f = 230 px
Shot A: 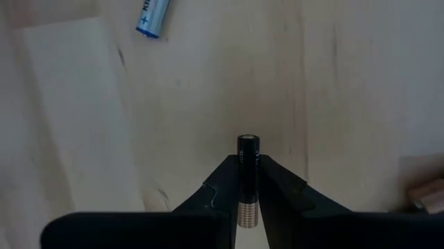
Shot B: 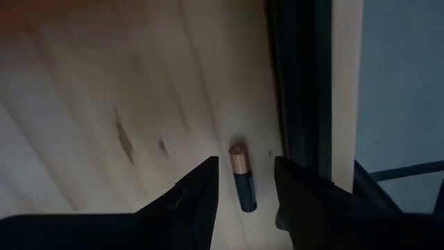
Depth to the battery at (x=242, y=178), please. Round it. 13cm
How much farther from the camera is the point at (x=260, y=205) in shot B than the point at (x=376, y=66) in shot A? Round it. 4cm
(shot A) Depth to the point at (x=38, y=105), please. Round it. 12cm
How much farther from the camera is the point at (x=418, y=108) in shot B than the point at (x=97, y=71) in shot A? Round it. 72cm
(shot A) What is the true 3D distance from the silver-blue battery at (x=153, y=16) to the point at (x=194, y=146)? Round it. 6cm
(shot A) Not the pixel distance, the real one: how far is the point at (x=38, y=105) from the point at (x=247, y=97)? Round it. 11cm
